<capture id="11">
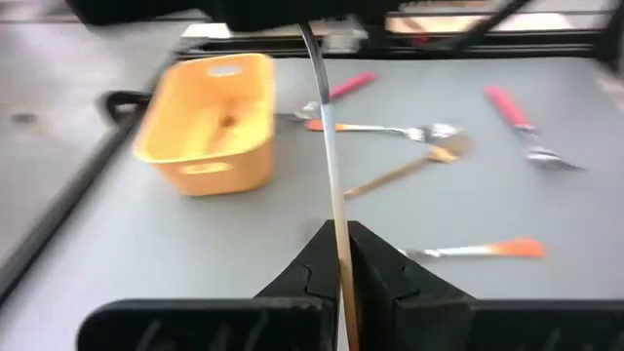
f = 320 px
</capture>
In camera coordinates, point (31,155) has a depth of 1810 millimeters.
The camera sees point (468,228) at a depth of 330 millimeters.
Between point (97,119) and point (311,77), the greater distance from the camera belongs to point (97,119).
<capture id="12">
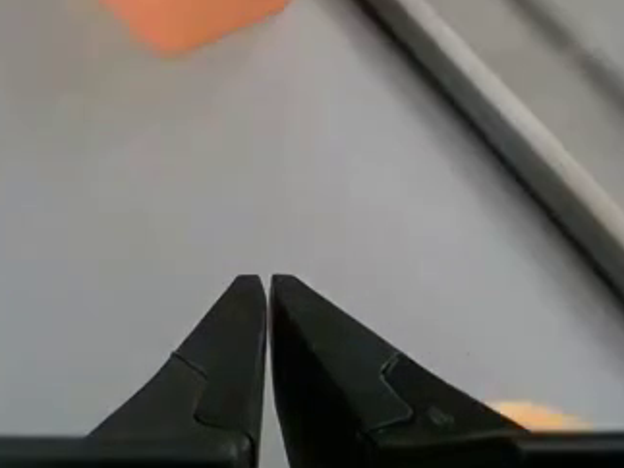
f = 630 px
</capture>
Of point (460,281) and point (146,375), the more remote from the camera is point (460,281).
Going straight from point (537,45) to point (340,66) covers 1485 millimeters.
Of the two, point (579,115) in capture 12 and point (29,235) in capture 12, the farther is point (579,115) in capture 12.
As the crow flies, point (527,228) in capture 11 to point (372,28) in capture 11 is 393 millimeters.
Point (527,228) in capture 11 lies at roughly 324 millimeters from the camera.
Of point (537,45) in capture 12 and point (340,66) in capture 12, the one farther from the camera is point (537,45) in capture 12.
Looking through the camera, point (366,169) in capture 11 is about 396 millimeters away.
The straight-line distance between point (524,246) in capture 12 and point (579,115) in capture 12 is 1383 millimeters.
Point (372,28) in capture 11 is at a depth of 536 millimeters.
